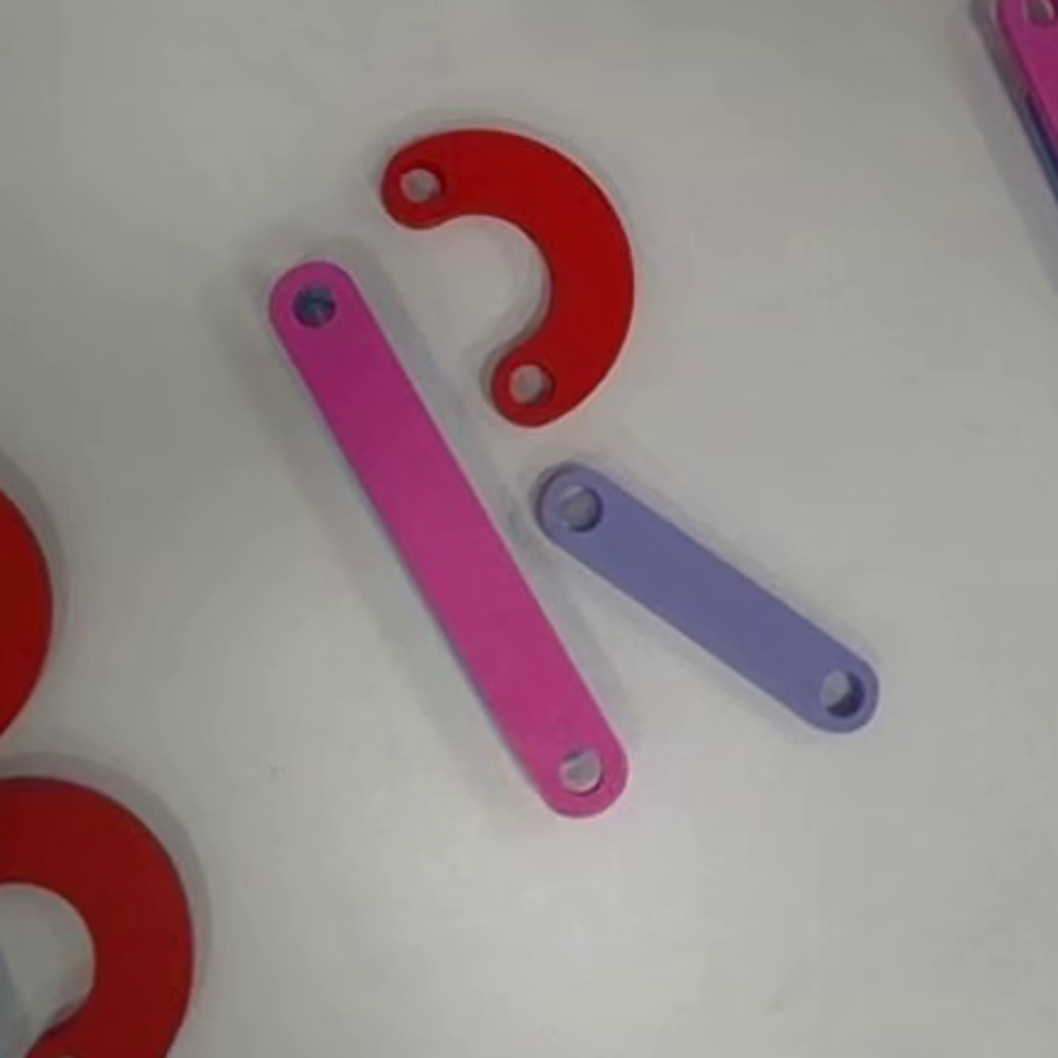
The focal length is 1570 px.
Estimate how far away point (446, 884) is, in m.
0.334
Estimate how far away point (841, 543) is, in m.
0.354
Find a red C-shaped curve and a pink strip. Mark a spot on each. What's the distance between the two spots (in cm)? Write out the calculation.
Red C-shaped curve: at (461, 170), depth ≈ 35.1 cm
Pink strip: at (526, 679), depth ≈ 33.0 cm
Gap in the image plane ≈ 11.0 cm
Depth gap = 35.1 - 33.0 = 2.1 cm
Total distance = √(gap in the image plane² + depth gap²) = √(11.0² + 2.1²) = 11.2 cm
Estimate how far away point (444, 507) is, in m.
0.332
